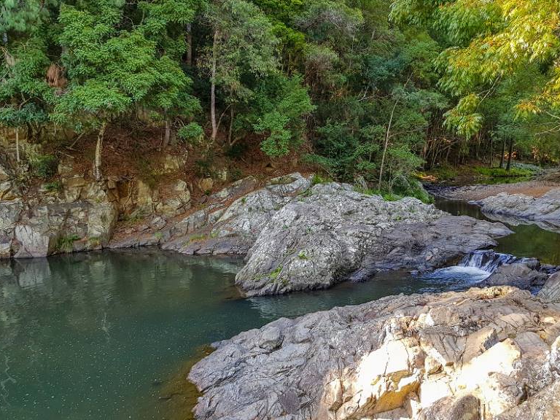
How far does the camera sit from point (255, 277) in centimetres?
1516

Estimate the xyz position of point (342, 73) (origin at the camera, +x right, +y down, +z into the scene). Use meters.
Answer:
(4.32, -9.48, 29.27)

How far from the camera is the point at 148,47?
19.6 meters

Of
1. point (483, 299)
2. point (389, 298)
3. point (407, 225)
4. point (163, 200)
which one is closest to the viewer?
point (483, 299)

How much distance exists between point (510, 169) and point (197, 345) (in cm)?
4990

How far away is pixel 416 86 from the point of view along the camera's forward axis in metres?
34.9

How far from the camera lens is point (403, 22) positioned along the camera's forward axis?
11.4m

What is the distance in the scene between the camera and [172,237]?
22.3 meters

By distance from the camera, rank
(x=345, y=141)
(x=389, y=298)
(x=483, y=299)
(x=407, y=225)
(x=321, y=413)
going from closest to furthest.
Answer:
(x=321, y=413) → (x=483, y=299) → (x=389, y=298) → (x=407, y=225) → (x=345, y=141)

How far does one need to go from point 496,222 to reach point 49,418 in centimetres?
2165

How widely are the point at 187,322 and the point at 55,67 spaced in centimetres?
1543

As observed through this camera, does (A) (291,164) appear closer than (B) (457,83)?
No

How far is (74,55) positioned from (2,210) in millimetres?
8296

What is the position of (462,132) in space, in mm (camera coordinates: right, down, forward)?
(3948, -1678, 9133)

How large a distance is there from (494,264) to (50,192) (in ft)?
69.3

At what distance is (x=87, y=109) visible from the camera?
1837 centimetres

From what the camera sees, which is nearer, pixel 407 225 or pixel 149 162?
pixel 407 225

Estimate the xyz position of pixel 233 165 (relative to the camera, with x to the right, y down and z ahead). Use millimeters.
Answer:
(-2938, -2793, 26556)

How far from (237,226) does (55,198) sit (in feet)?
31.8

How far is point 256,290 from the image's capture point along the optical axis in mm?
14586

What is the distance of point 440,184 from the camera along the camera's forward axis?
142 ft

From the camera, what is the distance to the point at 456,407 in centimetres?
491

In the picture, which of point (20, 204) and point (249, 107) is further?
point (249, 107)
